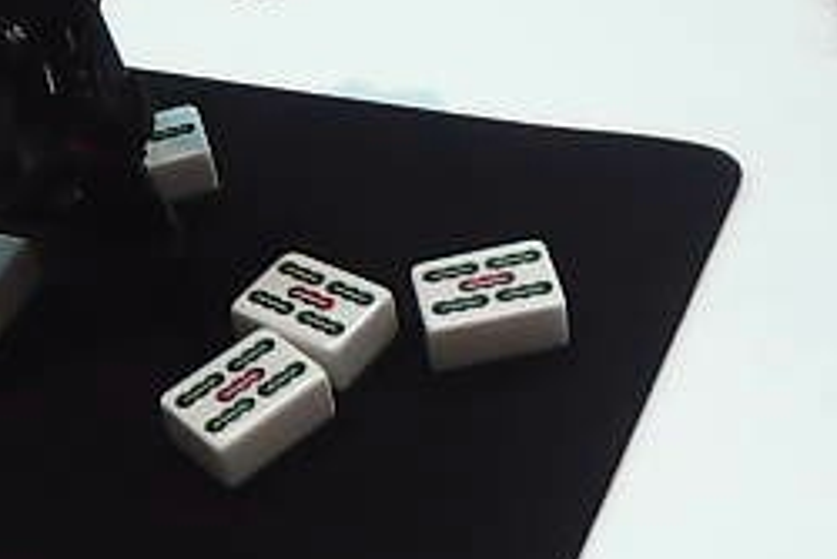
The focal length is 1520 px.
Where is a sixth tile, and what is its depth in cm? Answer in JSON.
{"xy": [182, 155], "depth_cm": 55.3}
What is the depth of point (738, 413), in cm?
45.7
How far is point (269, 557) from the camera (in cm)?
44.5
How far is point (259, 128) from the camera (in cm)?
59.2
